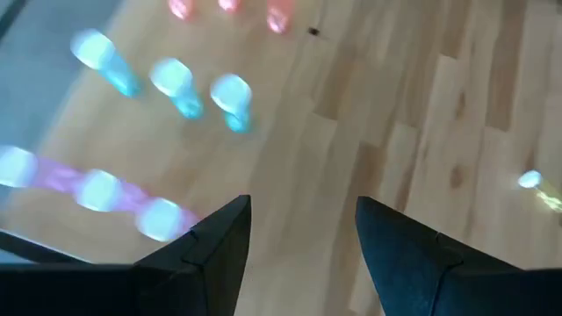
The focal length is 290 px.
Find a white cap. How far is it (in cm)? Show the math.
Position in the image: (92, 47)
Edges: (80, 59), (104, 35)
Span in pixels = sqrt((104 - 80)^2 + (59 - 35)^2) = 34 px
Physical span: about 2.8 cm
Distance from the camera = focal length * physical span / span in pixels = 290 * 2.8 / 34 = 23.9 cm
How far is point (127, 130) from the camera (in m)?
0.266
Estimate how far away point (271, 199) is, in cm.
40.2
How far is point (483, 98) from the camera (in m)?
0.451
